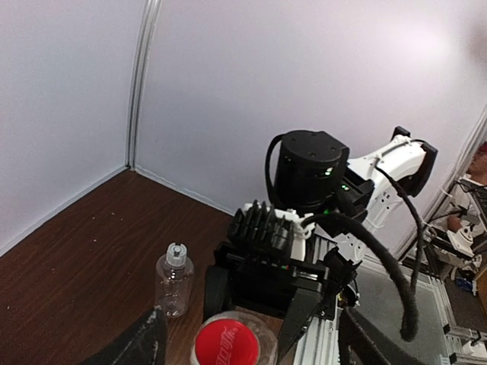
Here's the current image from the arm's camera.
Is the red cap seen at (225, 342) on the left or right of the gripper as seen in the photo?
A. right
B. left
B.
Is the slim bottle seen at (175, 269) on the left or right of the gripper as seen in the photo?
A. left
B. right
A.
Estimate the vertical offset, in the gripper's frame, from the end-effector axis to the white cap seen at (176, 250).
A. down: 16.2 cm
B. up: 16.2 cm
A.
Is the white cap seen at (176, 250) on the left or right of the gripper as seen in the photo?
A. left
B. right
A.
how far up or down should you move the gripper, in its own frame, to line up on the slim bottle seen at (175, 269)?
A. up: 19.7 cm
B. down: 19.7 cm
B.
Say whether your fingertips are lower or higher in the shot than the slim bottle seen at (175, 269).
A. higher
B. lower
B.
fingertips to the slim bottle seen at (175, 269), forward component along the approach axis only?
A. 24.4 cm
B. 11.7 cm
A.
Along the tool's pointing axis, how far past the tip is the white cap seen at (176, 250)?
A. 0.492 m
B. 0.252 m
B.
